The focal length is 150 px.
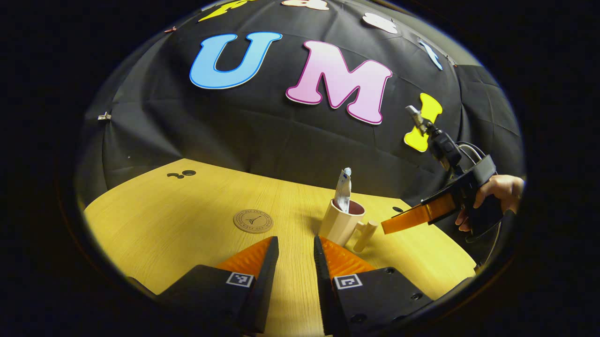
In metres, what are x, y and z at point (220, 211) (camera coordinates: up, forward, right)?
(-0.107, 0.307, -0.187)

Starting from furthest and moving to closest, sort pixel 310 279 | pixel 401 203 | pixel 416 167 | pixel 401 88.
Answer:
pixel 401 203
pixel 416 167
pixel 401 88
pixel 310 279

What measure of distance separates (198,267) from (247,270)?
36 mm

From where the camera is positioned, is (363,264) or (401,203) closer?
(363,264)

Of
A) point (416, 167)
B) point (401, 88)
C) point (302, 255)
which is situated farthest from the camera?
point (416, 167)

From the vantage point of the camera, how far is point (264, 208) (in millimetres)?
383

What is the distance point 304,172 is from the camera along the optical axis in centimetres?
59.9

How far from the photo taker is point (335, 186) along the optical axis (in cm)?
63.7

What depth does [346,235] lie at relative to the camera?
26.4 cm

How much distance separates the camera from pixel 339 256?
10.3cm

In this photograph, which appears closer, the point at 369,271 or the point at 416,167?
the point at 369,271

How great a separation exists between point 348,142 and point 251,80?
420 millimetres

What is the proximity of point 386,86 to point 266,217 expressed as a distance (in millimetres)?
641

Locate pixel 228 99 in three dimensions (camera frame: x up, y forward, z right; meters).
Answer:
(0.275, 0.407, -0.239)

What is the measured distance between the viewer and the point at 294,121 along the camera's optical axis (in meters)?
0.473

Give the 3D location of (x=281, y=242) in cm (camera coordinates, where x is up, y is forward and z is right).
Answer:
(-16.0, 26.6, -3.5)

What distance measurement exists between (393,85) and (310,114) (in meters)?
0.372

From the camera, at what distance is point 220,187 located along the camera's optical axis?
419 millimetres

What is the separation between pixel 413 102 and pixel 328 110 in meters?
0.397

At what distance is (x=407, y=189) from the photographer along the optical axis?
25.53 inches

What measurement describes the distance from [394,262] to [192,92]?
83.7 centimetres

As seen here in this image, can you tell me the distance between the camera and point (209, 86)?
359mm

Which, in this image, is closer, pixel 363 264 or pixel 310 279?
pixel 363 264
